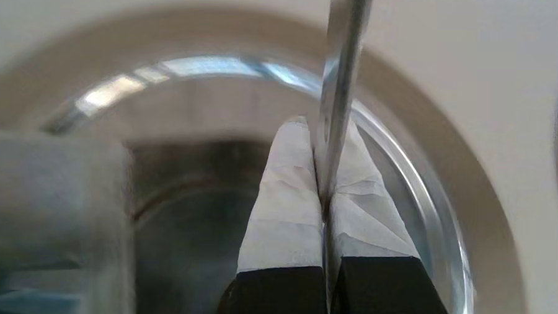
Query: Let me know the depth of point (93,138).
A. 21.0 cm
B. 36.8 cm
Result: A
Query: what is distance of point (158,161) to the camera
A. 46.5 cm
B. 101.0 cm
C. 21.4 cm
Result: C
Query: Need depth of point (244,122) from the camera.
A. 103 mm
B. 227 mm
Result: B
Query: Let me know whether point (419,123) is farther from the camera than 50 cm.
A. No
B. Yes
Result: A
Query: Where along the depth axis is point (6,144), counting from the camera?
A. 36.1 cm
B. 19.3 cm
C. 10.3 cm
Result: B
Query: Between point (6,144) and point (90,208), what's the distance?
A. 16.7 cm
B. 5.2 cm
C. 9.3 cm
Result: B
